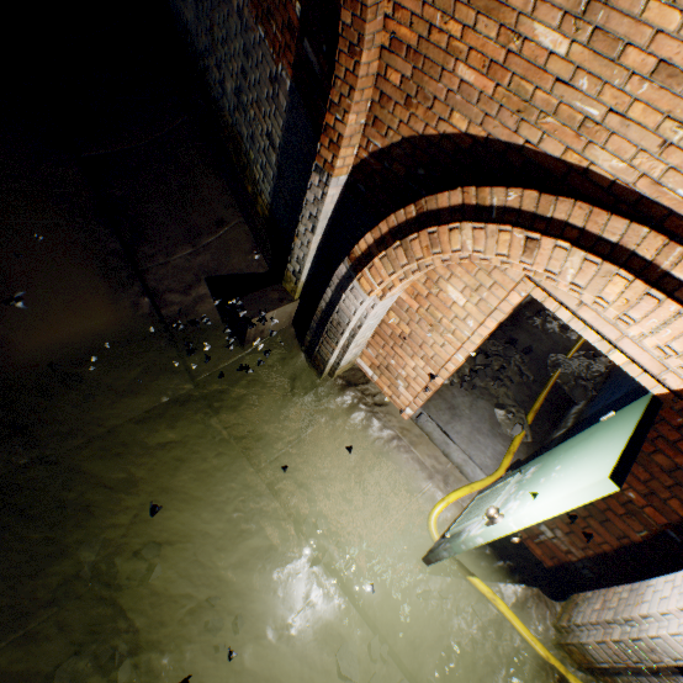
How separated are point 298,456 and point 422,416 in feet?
4.93

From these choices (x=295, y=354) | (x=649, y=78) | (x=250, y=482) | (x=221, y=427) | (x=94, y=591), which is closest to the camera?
(x=649, y=78)

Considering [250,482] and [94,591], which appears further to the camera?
[250,482]

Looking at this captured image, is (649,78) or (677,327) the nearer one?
(649,78)

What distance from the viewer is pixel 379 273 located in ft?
11.2

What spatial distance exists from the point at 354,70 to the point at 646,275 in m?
2.33

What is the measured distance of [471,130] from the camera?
8.73 ft

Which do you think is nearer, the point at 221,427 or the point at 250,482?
the point at 250,482

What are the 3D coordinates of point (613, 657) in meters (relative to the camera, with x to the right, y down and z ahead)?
(2.17, 2.54, 3.24)

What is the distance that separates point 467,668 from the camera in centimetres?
341

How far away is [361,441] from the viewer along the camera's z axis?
14.4 feet

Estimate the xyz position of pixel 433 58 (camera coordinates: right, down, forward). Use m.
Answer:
(0.58, -1.80, 2.57)

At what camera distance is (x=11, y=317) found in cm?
365

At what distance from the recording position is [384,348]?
4.44 meters

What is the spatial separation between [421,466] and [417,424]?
19.9 inches

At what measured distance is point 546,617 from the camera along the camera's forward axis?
3740 millimetres

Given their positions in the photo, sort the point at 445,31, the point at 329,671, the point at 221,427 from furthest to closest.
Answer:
the point at 221,427 > the point at 329,671 > the point at 445,31

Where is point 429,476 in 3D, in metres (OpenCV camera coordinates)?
(0.93, 1.44, 4.23)

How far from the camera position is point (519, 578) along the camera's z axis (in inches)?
152

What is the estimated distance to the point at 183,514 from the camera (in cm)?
365

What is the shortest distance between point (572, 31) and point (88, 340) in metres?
4.48

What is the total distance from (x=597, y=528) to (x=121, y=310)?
5.07m

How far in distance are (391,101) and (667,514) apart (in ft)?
12.1
